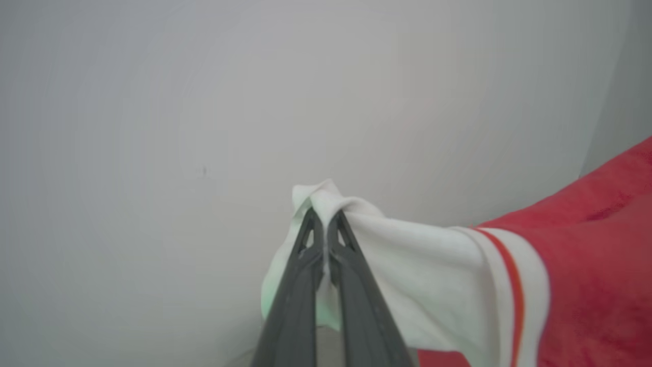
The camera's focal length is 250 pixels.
the depth at the spot at pixel column 165, row 129?
Options: 226 mm | 339 mm
339 mm
the depth at the spot at pixel column 85, row 269?
Options: 838 mm | 413 mm
413 mm
the depth at the spot at pixel column 128, row 213?
Options: 389 mm | 557 mm | 272 mm
389 mm
the depth at the spot at pixel column 431, row 81?
Options: 613 mm | 377 mm
377 mm
the depth at the spot at pixel column 124, row 26?
Options: 286 mm | 153 mm
286 mm
